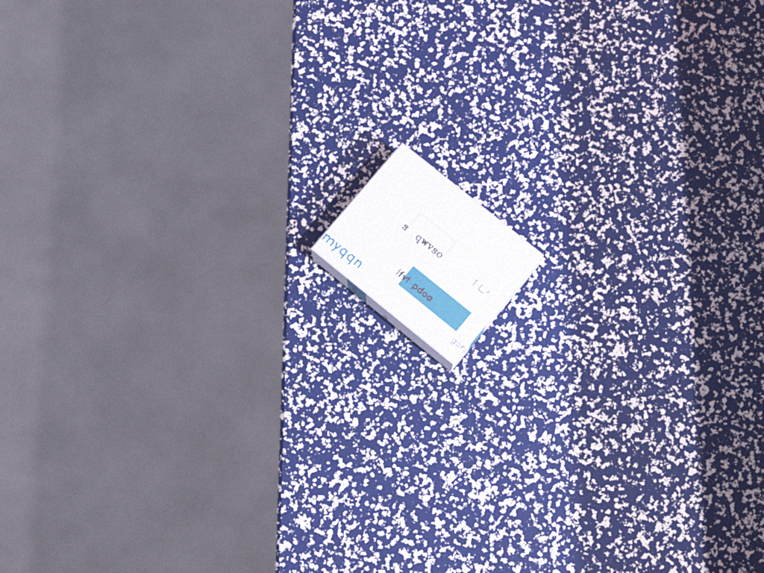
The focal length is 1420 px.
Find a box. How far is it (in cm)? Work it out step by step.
Location: (426, 256)
Edges: (355, 197), (498, 314)
Size in pixels = √((498 − 355)² + (314 − 197)²) = 185 px
True size ≈ 8.9 cm
Depth = focal length × true size ÷ size in pixels = 1420 × 8.9 ÷ 185 = 68.3 cm
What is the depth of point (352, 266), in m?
0.678
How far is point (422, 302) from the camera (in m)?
0.674
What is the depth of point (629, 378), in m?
0.693
